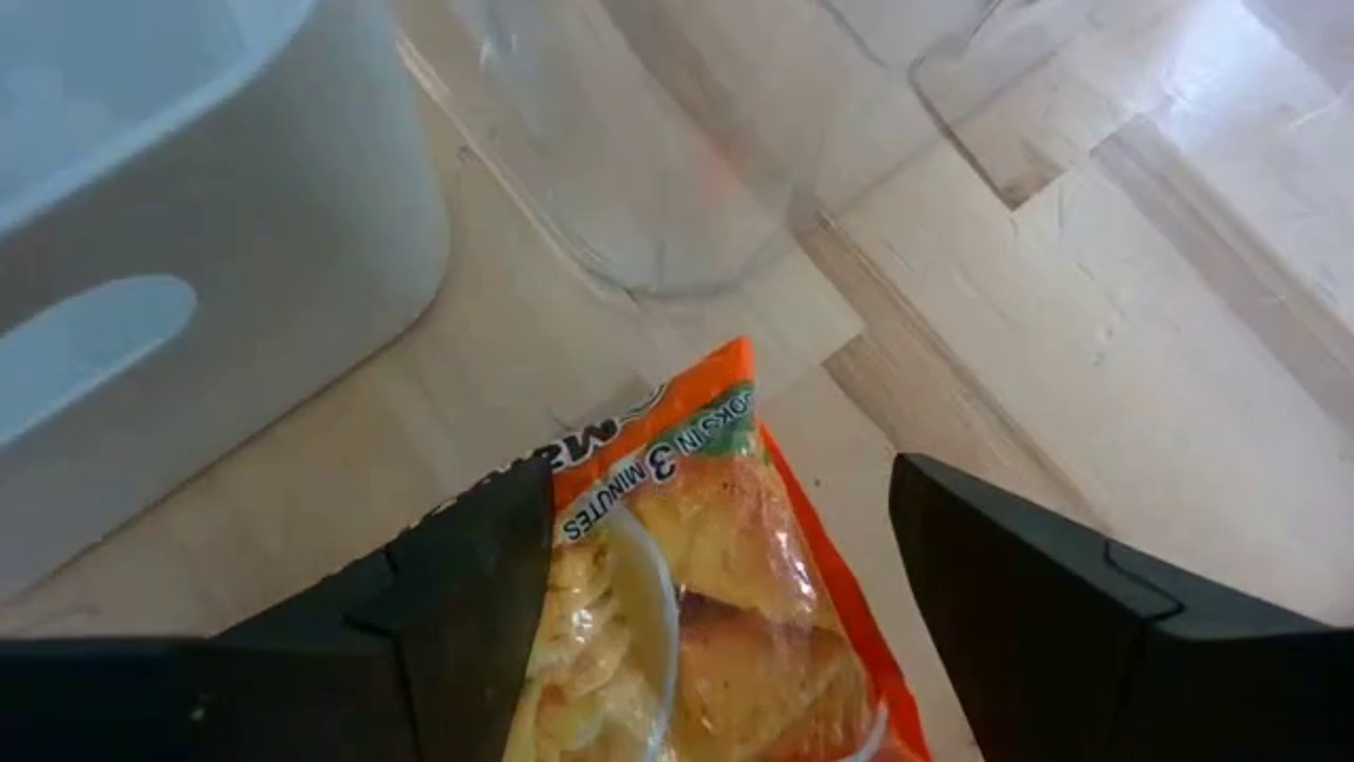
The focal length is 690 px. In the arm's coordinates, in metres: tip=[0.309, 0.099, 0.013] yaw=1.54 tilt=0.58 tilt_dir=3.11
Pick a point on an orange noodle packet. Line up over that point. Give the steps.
Orange noodle packet: pixel (682, 570)
Going straight down, the gripper lands at: (739, 498)
Gap right in the picture: about -0.009 m
Gap up in the picture: about -0.011 m
Picture right, in the arm's axes = (cos(yaw), sin(yaw)) = (cos(1.54), sin(1.54)) = (0.031, 1.000)
Picture up, in the arm's axes = (-sin(yaw), cos(yaw)) = (-1.000, 0.031)
Move = gap right * picture right + gap up * picture up = -0.009 * (0.031, 1.000) + (-0.011) * (-1.000, 0.031) = (0.011, -0.009) m
New position = tip + move = (0.309, 0.099) + (0.011, -0.009) = (0.320, 0.090) m
Length of the move = sqrt(0.011^2 + (-0.009)^2) = 0.014 m
Lined up already (within 0.02 m)? 0.014 < 0.02, so yes
